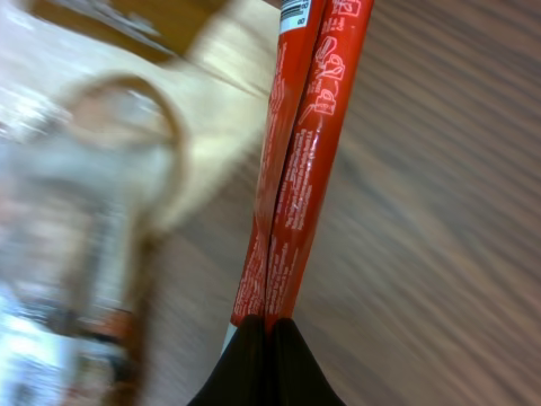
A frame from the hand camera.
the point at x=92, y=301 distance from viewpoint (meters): 0.136
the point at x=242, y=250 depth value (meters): 0.159
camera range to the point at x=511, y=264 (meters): 0.155
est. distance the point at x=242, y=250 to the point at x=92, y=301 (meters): 0.061
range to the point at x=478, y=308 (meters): 0.154
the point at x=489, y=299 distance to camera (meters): 0.154
